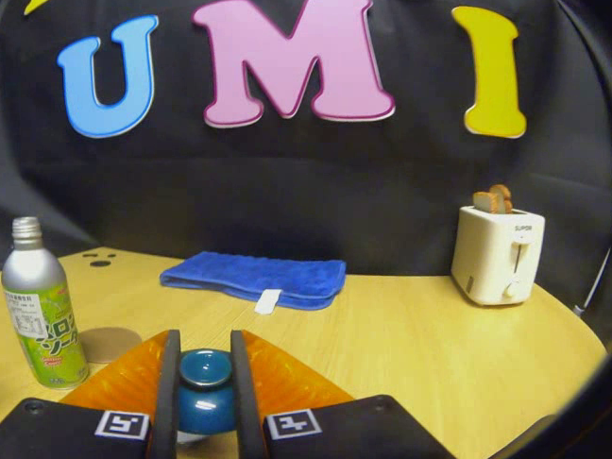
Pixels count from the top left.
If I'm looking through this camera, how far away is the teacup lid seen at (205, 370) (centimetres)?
Roughly 10 centimetres
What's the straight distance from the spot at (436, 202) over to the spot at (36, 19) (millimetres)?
Roughly 1409 millimetres
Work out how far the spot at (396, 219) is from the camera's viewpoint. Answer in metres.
Roughly 0.62 metres
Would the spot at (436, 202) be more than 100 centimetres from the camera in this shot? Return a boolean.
False
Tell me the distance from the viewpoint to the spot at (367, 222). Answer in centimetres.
Roughly 64 centimetres
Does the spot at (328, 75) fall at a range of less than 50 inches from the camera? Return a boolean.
True
